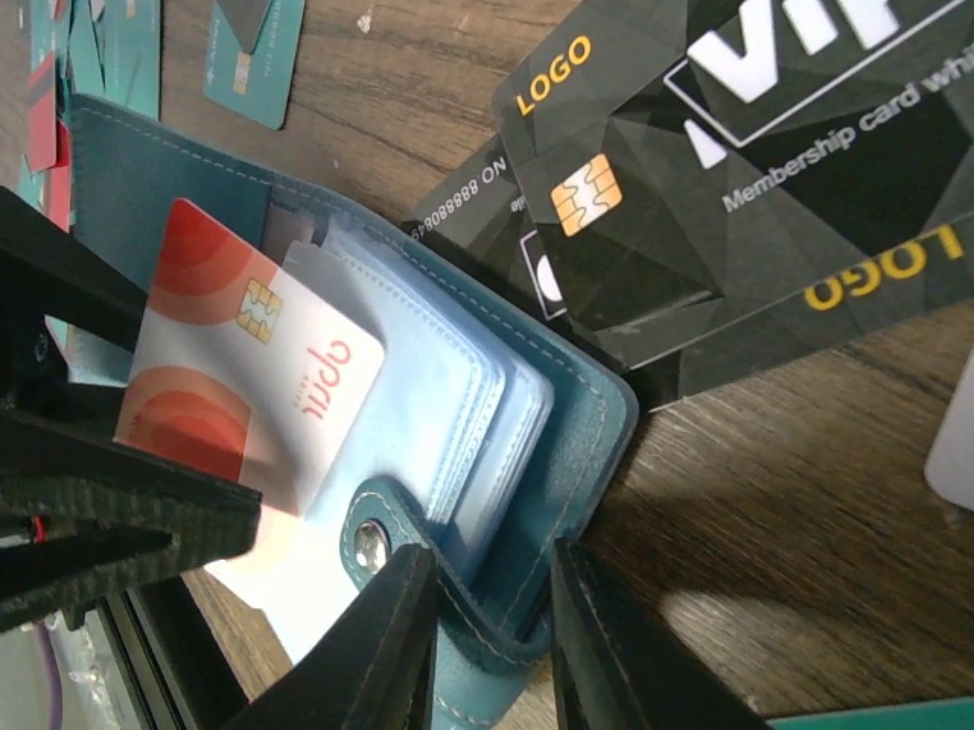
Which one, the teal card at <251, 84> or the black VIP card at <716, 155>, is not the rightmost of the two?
The teal card
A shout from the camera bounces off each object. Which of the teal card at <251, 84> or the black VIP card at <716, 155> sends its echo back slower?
The teal card
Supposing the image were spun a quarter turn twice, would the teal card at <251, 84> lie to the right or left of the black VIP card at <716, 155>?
Right
